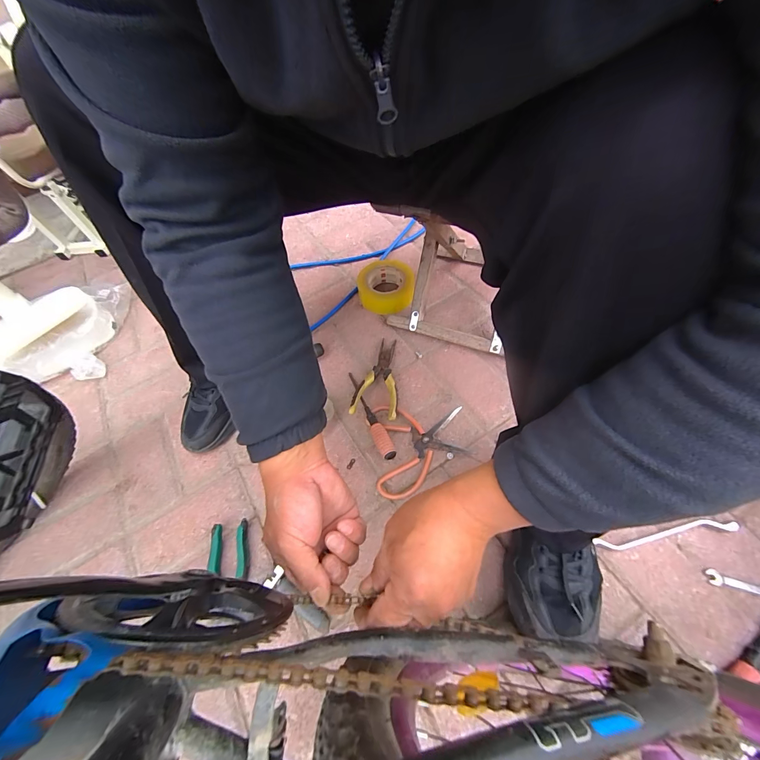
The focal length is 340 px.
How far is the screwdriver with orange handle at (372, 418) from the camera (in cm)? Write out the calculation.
Opposite edges: (348, 375), (394, 458)
Real span across the view ≈ 17.6 cm
Apparent span = sqrt((394 - 348)^2 + (458 - 375)^2) = 95 px
Depth = focal length * real span / apparent span = 340 * 17.6 / 95 = 63.0 cm
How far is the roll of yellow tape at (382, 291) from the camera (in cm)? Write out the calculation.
Opposite edges: (356, 285), (414, 285)
Real span across the view ≈ 13.4 cm
Apparent span = 414 - 356 = 58 px
Depth = focal length * real span / apparent span = 340 * 13.4 / 58 = 78.6 cm
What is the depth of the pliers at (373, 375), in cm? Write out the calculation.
Opposite edges: (395, 341), (349, 413)
Real span across the view ≈ 16.8 cm
Apparent span = sqrt((395 - 349)^2 + (413 - 341)^2) = 85 px
Depth = focal length * real span / apparent span = 340 * 16.8 / 85 = 67.2 cm
